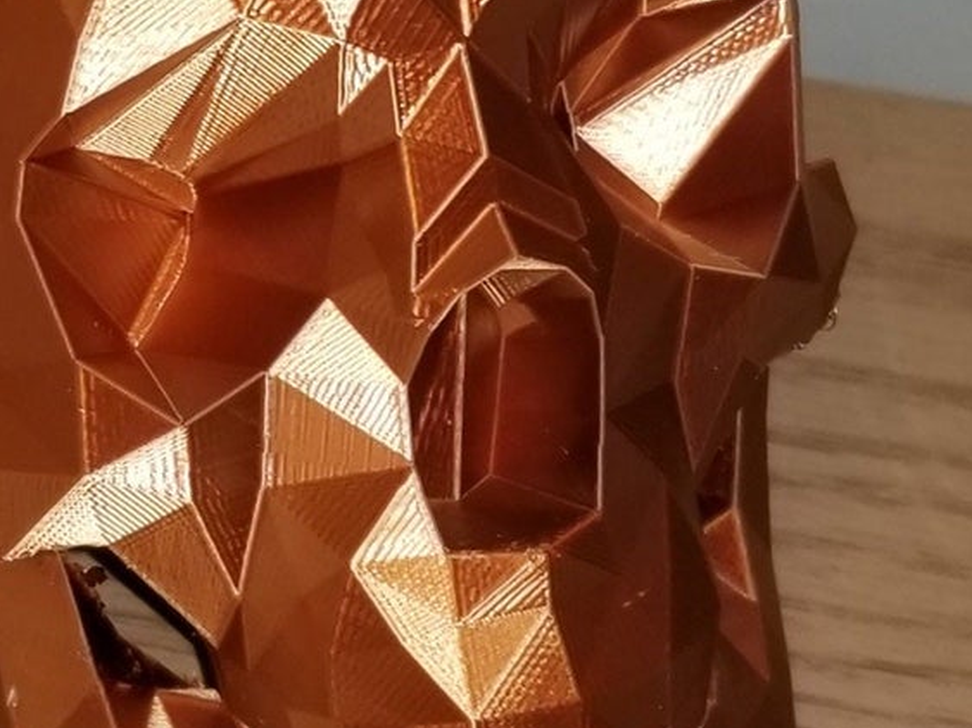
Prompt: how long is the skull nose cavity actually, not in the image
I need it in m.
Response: 0.026

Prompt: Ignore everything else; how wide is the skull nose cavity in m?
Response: 0.018

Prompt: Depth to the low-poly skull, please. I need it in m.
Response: 0.409

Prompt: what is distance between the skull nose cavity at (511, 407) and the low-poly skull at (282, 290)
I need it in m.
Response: 0.025

